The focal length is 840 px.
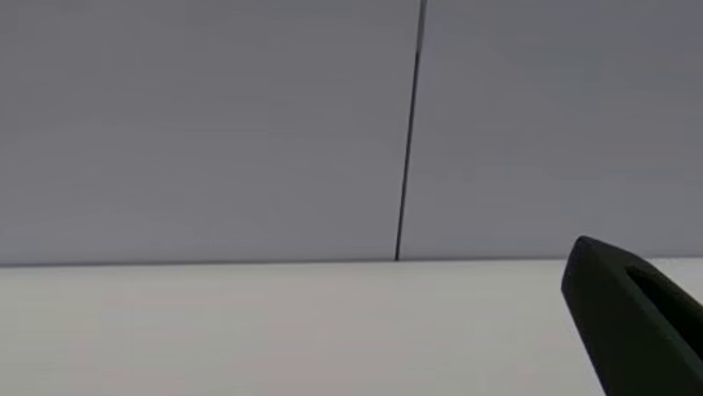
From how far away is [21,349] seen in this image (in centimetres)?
58.6

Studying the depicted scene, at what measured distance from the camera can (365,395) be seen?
56.5cm

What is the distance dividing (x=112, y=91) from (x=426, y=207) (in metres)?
0.272

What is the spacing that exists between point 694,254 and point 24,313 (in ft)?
1.846

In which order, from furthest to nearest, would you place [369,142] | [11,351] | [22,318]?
[369,142]
[22,318]
[11,351]

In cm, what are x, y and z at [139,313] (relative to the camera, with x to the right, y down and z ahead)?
(-16.6, 9.0, 64.0)

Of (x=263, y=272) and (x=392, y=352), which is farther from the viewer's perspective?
(x=263, y=272)

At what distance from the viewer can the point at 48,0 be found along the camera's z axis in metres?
0.603

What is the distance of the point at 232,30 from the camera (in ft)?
2.073

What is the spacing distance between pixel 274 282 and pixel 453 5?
25.1 centimetres

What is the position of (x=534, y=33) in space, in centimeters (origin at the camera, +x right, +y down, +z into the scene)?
(12.8, -11.7, 66.4)

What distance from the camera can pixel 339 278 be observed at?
2.326ft

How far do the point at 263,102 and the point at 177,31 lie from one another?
0.084 metres

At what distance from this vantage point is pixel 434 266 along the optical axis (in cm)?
73.6

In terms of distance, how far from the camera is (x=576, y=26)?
0.667m

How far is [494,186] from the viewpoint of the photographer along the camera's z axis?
2.357 feet

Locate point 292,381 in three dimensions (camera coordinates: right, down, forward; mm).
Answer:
(-41, 126, 575)

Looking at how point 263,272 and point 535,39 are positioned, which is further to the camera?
point 263,272

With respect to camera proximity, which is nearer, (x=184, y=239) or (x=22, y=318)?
(x=22, y=318)

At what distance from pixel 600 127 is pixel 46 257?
1.517 feet

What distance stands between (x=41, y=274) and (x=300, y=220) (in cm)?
22.6

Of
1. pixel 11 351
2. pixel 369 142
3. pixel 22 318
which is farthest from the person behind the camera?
pixel 369 142

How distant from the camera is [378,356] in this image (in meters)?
0.608
